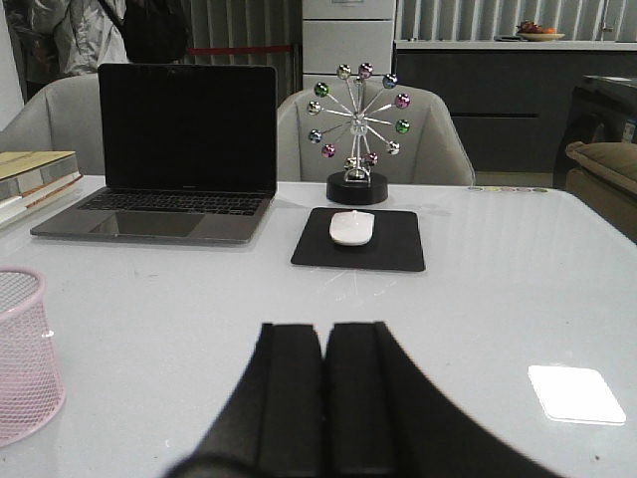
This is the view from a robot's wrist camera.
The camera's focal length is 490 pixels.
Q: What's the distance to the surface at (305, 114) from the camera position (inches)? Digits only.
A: 41.8
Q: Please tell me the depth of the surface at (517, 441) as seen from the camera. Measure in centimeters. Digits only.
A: 34.5
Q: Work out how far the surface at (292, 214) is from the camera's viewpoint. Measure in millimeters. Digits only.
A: 765
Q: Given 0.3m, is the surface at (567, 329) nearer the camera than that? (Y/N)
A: N
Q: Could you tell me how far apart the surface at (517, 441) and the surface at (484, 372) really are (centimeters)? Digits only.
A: 7.4
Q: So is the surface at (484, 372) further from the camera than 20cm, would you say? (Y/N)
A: Y
